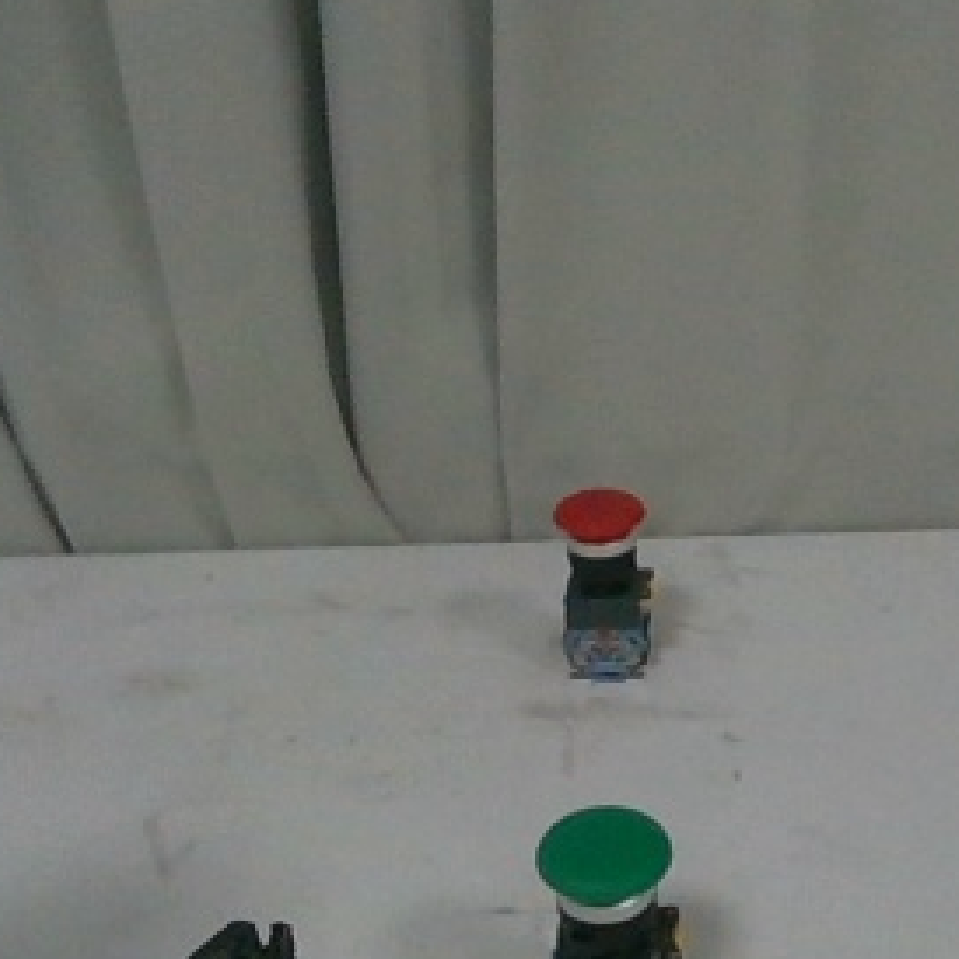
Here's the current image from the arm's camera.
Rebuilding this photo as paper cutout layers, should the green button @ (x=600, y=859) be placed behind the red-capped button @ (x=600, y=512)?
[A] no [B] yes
A
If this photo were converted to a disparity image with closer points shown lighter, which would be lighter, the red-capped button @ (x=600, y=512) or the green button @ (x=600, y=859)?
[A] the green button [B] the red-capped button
A
